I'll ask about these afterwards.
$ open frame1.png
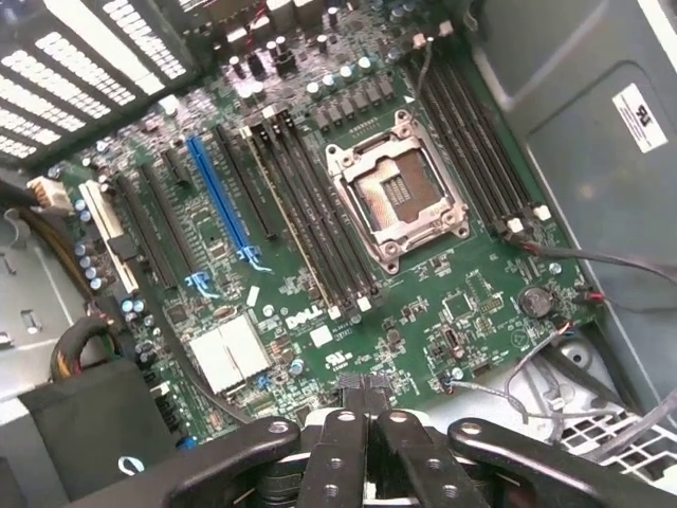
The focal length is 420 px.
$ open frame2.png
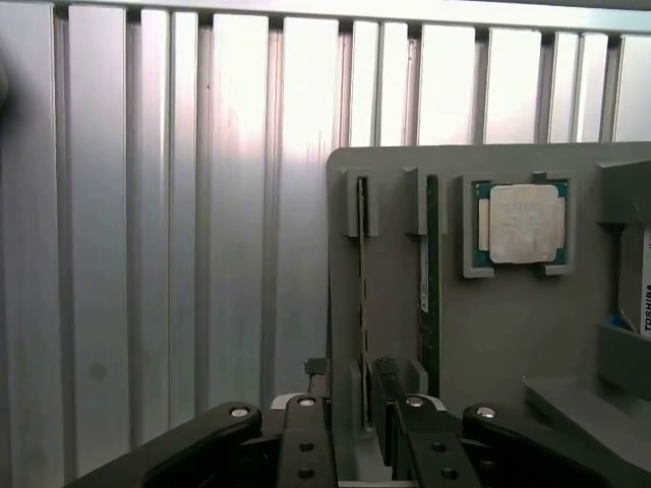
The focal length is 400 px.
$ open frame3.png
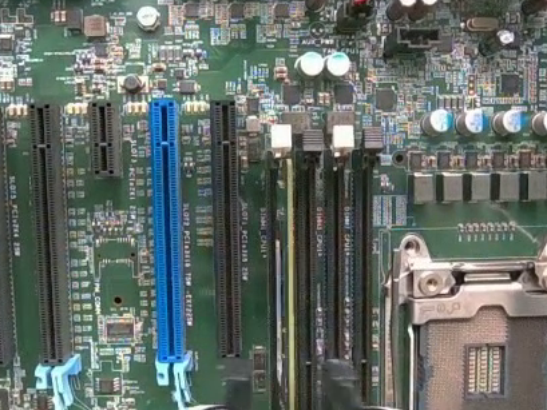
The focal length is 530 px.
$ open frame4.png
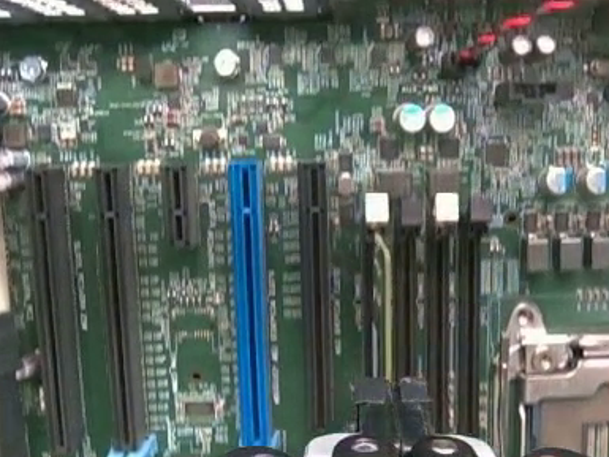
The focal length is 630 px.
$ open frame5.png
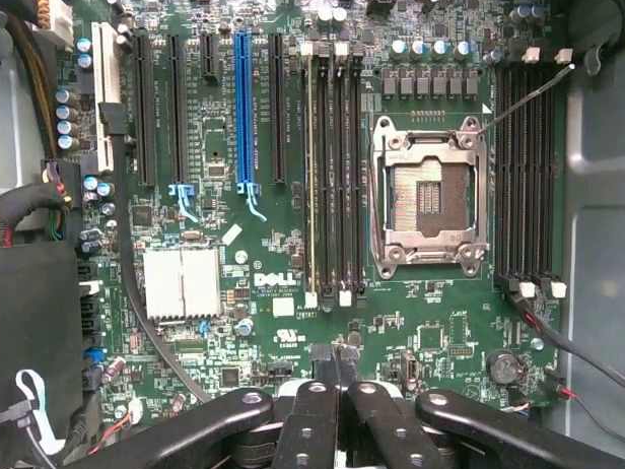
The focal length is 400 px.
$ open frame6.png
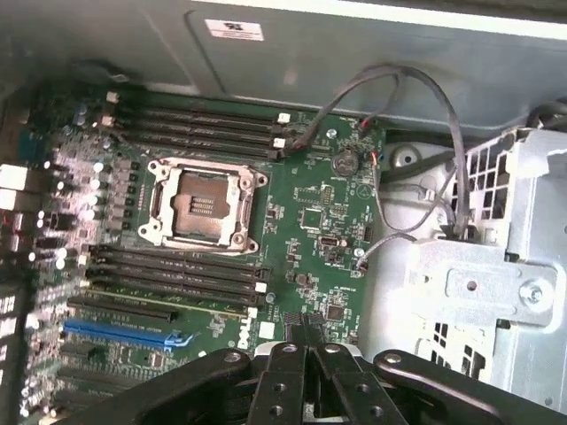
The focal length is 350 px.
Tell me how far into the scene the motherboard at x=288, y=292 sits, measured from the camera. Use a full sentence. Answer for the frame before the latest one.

Measured from the camera, the motherboard at x=288, y=292 is 25.8 cm away.

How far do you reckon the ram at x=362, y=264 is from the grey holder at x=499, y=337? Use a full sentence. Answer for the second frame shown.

The grey holder at x=499, y=337 lies at a distance from the ram at x=362, y=264 of about 9.9 cm.

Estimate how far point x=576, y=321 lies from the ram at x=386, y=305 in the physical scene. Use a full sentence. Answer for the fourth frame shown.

distance from the ram at x=386, y=305 to point x=576, y=321 is roughly 6.3 cm

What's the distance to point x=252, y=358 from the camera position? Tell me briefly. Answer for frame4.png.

Point x=252, y=358 appears at a camera distance of 19.9 cm.

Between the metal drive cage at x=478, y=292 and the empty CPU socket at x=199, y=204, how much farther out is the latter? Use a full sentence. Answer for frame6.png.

Relative to the metal drive cage at x=478, y=292, the empty CPU socket at x=199, y=204 is further back by 8.9 cm.

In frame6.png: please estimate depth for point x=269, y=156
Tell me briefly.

From the lens, point x=269, y=156 is about 27.6 cm away.

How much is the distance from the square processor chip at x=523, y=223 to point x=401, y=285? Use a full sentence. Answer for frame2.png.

As the crow flies, the square processor chip at x=523, y=223 to point x=401, y=285 is 7.5 cm.

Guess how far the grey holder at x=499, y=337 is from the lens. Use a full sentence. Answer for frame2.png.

The camera is separated from the grey holder at x=499, y=337 by 23.7 cm.

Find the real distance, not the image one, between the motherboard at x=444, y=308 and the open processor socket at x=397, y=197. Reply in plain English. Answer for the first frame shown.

Straight-line distance, the motherboard at x=444, y=308 to the open processor socket at x=397, y=197: 8.6 cm.

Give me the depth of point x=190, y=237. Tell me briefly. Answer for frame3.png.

From the lens, point x=190, y=237 is about 18.8 cm away.

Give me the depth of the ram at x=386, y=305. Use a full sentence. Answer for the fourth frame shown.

Relative to the camera, the ram at x=386, y=305 sits at a depth of 19.9 cm.

